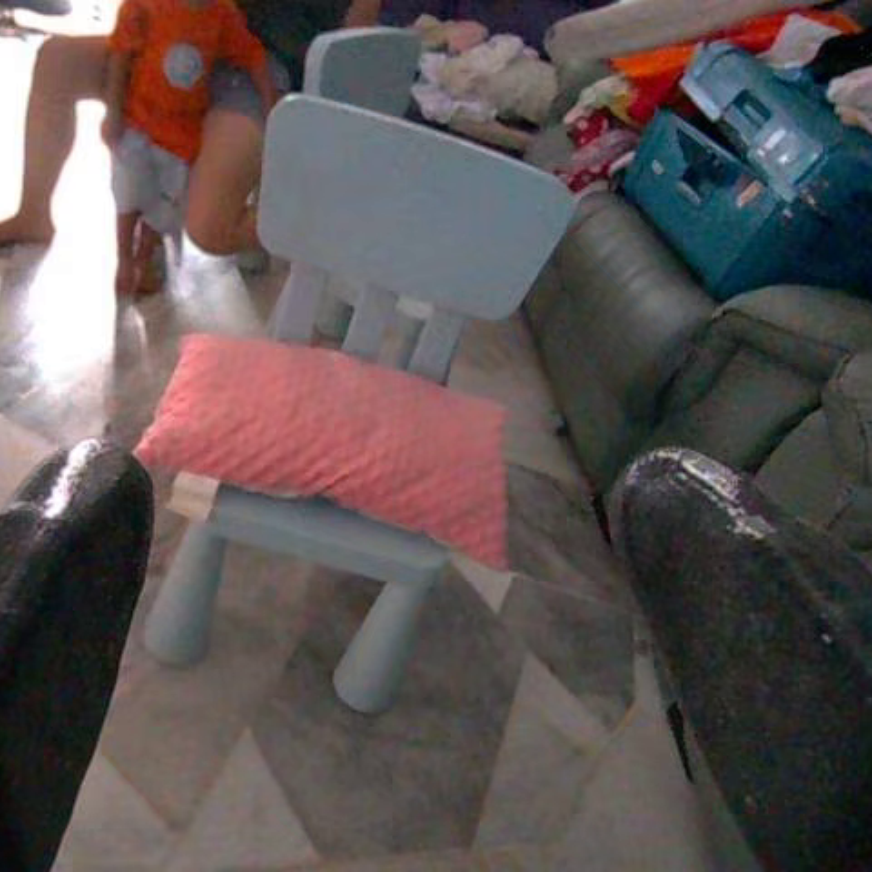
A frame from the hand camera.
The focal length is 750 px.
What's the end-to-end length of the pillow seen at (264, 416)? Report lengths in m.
0.386
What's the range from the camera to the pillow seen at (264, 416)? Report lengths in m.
0.800
